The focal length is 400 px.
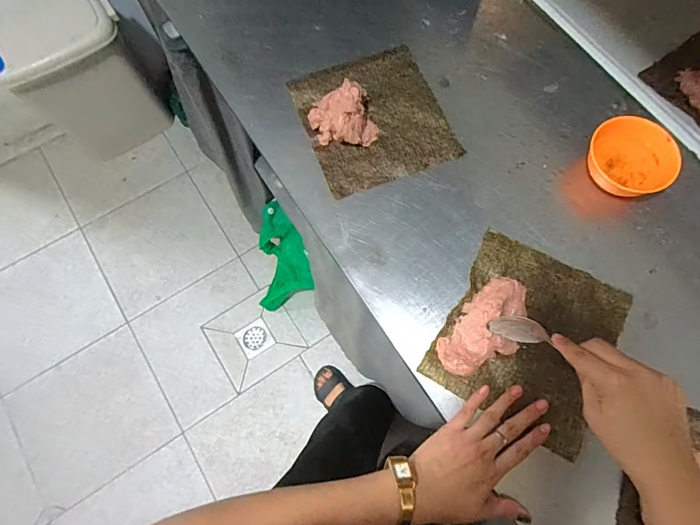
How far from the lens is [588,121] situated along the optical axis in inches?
20.47

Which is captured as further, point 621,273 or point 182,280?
point 182,280

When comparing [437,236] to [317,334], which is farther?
[317,334]

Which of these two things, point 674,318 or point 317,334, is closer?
point 674,318

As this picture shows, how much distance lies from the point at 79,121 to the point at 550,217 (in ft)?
4.88

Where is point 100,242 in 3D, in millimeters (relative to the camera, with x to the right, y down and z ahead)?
(-837, -68, 1430)

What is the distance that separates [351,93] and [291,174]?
0.433ft

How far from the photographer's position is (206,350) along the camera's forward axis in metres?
1.30

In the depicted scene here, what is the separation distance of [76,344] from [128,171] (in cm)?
61.6

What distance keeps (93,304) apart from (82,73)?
2.292ft

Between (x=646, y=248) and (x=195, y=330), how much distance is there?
124.6 cm

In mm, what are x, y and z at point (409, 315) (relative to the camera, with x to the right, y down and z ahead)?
(72, 62, 457)

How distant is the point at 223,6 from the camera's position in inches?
24.42

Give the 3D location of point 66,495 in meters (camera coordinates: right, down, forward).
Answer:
(-0.785, 0.653, 1.187)

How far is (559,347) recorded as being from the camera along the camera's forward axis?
0.36m

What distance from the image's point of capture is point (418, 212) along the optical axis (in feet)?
1.65

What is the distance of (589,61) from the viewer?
0.56 m

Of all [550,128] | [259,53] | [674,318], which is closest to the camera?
[674,318]

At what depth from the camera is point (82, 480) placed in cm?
120.5

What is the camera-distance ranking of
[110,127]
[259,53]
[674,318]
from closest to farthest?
[674,318]
[259,53]
[110,127]

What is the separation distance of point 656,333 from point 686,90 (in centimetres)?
36.8

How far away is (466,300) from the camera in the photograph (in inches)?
17.62

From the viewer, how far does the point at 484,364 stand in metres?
0.43
